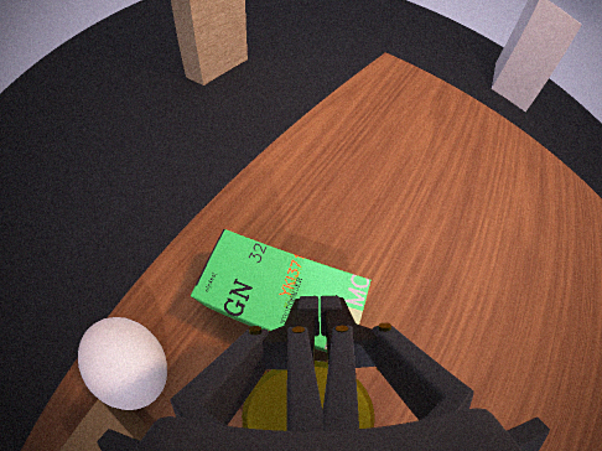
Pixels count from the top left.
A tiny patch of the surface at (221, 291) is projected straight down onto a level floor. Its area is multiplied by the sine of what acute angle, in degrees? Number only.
90
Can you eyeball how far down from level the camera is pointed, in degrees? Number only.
63
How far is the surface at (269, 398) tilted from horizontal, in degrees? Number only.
0
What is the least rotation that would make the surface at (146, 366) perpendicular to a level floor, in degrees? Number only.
28
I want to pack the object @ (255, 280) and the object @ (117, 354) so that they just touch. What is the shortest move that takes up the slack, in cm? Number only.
4.2
